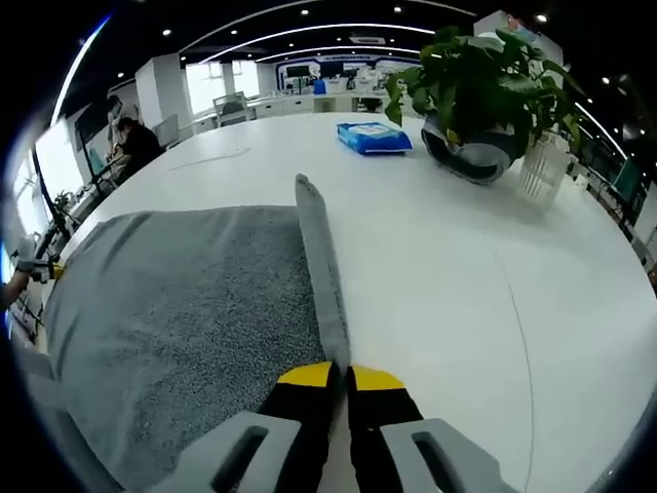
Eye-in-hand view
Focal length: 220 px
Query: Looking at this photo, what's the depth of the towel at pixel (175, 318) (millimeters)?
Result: 139 mm
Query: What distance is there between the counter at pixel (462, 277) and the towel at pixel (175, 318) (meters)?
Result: 0.245 m
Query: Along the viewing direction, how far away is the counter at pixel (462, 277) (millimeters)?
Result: 161 mm
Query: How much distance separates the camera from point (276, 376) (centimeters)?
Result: 11.3 cm
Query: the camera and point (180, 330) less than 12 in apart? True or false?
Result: True
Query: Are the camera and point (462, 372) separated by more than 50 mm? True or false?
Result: True
